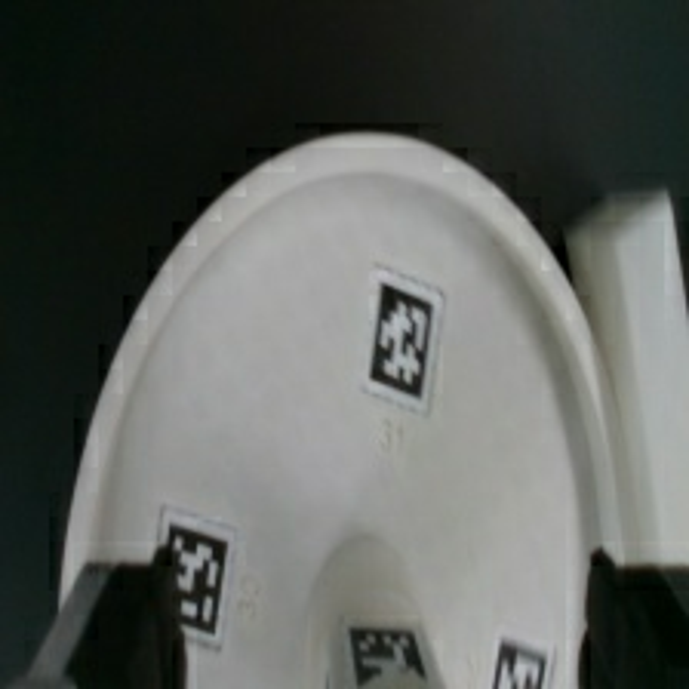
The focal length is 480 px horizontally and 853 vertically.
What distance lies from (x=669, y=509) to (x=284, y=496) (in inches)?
5.24

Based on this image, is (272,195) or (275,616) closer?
(272,195)

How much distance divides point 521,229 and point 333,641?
0.098 meters

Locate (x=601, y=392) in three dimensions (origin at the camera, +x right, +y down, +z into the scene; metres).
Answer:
(0.089, 0.011, 0.173)

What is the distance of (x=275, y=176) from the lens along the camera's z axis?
15.4cm

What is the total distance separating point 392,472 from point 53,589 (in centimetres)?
12.0

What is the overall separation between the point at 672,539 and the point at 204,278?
16.8 cm

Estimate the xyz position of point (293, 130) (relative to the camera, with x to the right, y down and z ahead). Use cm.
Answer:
(-1.9, -4.1, 16.8)

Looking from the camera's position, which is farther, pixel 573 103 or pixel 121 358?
pixel 573 103

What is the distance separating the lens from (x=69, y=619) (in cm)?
6.8

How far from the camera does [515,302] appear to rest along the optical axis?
179mm

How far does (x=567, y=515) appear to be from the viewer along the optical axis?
0.188 m

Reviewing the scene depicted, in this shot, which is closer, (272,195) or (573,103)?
(272,195)

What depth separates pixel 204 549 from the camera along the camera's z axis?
17.2 cm

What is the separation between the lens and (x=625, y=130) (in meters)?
0.184

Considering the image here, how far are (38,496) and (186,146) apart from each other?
0.084 m

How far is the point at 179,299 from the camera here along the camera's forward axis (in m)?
0.162

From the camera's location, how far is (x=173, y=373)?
16.5 centimetres

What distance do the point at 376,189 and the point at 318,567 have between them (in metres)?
0.080

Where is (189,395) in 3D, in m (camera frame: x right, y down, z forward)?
(-0.055, 0.011, 0.167)

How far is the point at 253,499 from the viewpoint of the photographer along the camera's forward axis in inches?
6.79
